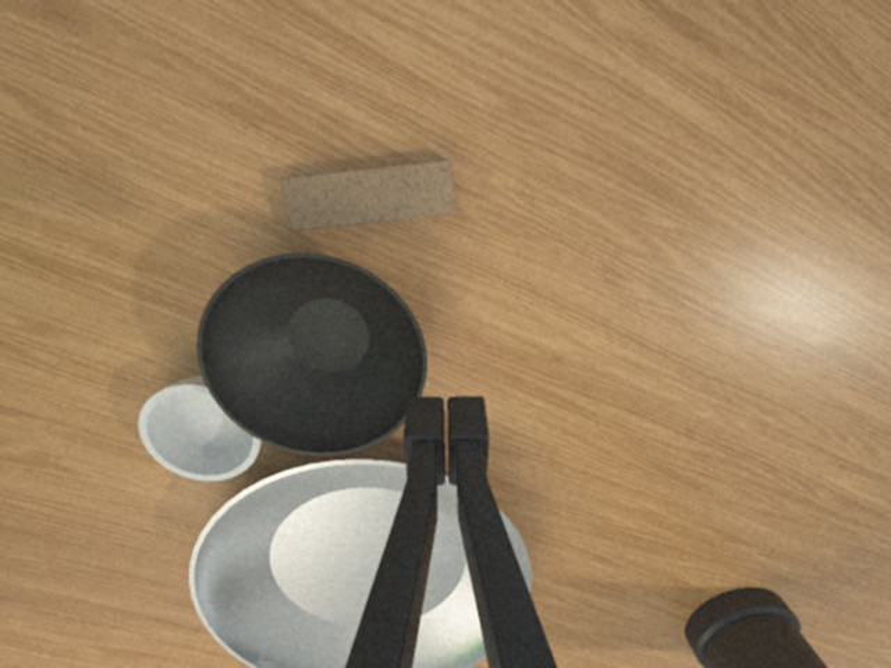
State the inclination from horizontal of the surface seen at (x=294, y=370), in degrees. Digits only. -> 39
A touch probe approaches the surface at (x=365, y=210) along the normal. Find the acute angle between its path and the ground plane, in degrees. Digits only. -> 90
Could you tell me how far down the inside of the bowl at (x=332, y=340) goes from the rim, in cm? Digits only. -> 3.6
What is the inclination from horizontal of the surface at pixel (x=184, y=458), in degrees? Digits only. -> 78
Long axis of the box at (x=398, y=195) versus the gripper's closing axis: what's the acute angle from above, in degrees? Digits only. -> 5
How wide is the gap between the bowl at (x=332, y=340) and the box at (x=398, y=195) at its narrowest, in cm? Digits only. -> 2.0
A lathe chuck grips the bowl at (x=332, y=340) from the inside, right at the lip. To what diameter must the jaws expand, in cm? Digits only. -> 11.1
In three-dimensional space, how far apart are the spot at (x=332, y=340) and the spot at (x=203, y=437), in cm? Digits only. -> 11.0
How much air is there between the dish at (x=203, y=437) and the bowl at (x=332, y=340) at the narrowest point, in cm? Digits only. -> 0.8
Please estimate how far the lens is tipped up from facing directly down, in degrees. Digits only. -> 23
